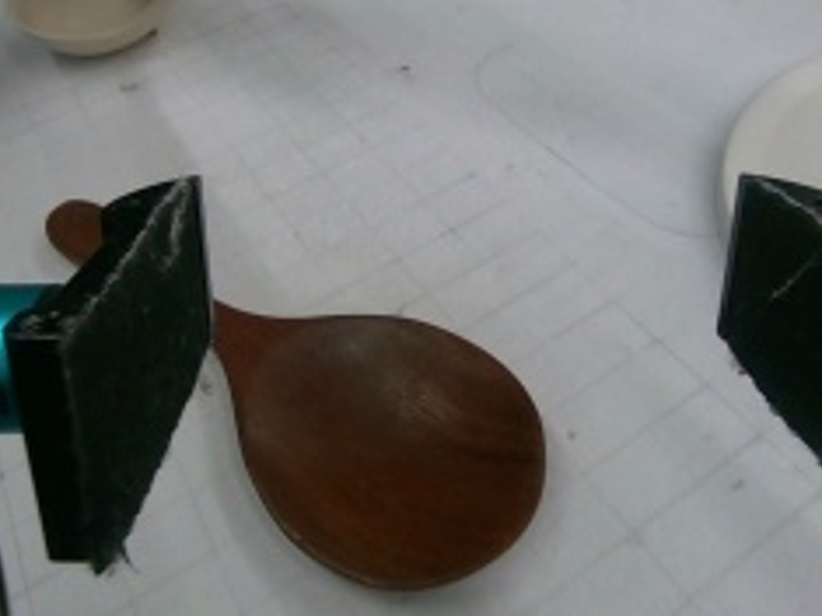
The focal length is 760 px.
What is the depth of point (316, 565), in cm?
20.1
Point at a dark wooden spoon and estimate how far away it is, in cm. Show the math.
Position in the image: (386, 414)
Edges: (239, 439), (542, 464)
Span in the image = √((542 - 239)² + (464 - 439)²) = 304 px
True span ≈ 8.4 cm
Depth = focal length × true span / span in the image = 760 × 8.4 / 304 = 21.0 cm
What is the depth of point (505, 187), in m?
0.29
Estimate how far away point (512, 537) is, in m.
0.18
